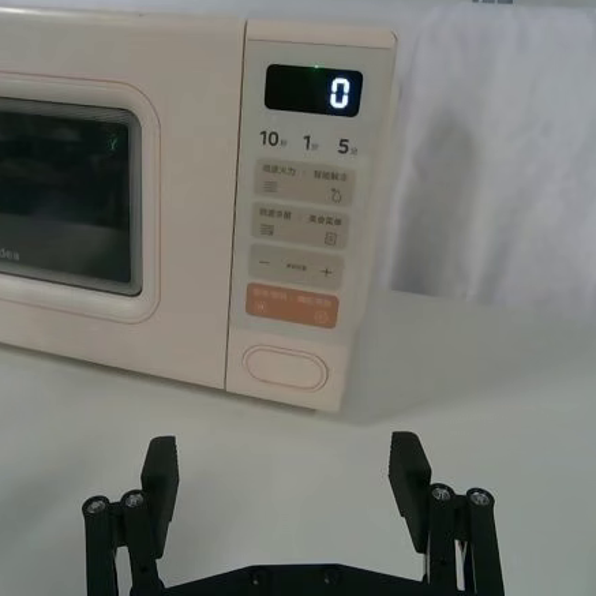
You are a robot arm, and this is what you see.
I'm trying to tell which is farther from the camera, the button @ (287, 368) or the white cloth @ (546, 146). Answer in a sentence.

Between the white cloth @ (546, 146) and the button @ (287, 368), the one that lies farther from the camera is the white cloth.

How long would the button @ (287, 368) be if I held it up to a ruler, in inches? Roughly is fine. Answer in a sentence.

The object referred to as the button @ (287, 368) is roughly 2 in long.

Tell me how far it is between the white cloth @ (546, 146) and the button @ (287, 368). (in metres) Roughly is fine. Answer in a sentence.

In the real scene, the white cloth @ (546, 146) and the button @ (287, 368) are separated by 0.43 m, point to point.

